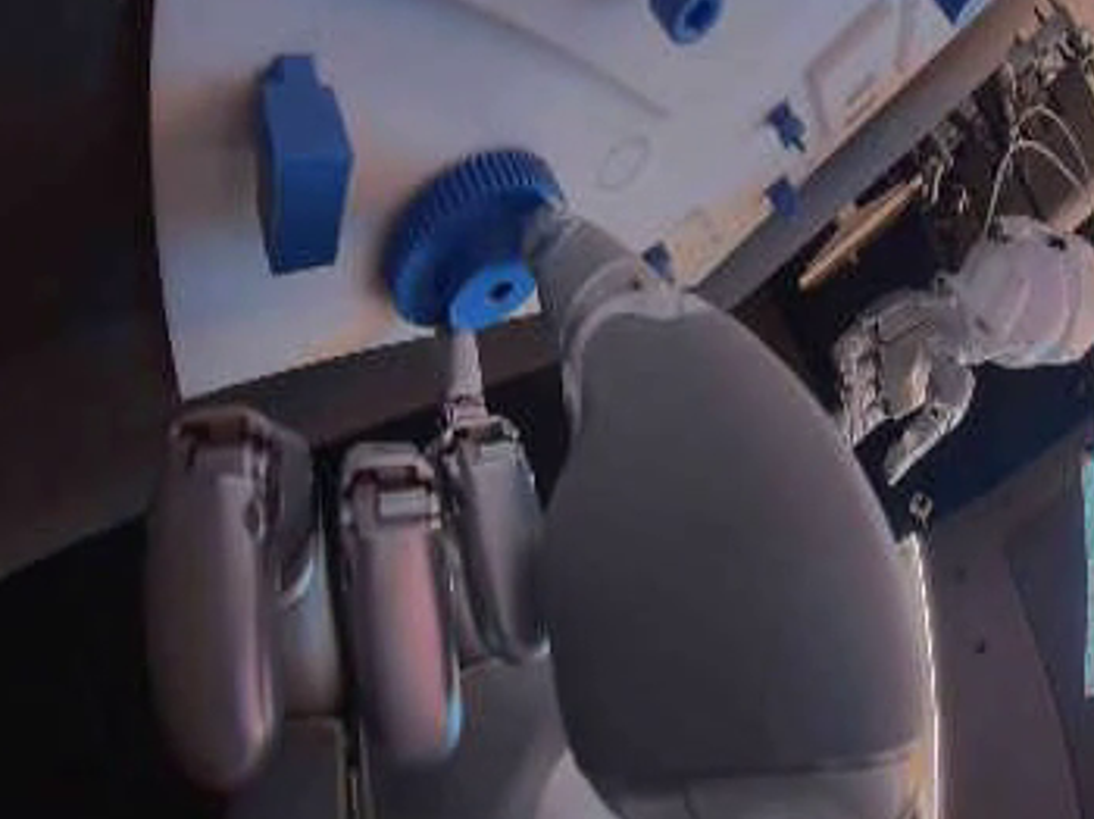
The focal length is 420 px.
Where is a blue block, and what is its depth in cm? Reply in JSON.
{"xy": [304, 157], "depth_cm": 5.0}
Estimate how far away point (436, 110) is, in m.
0.084
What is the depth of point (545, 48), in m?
0.085
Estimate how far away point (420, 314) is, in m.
0.126
